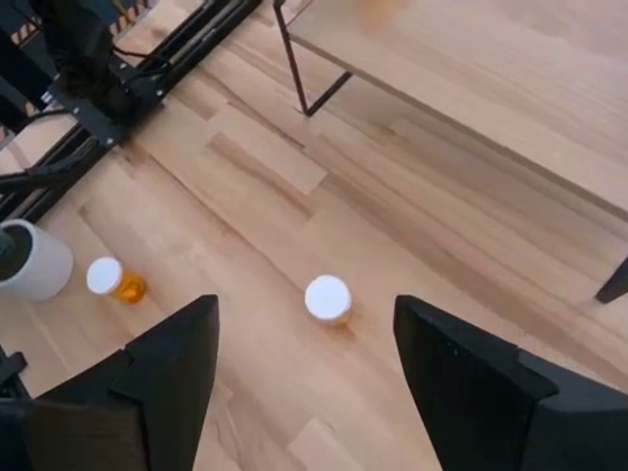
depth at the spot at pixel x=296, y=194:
55.0 cm.
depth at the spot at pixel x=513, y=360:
7.3 cm.
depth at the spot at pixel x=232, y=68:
65.6 cm.
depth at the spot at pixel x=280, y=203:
54.9 cm.
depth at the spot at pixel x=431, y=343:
8.9 cm.
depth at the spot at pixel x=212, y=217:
55.9 cm.
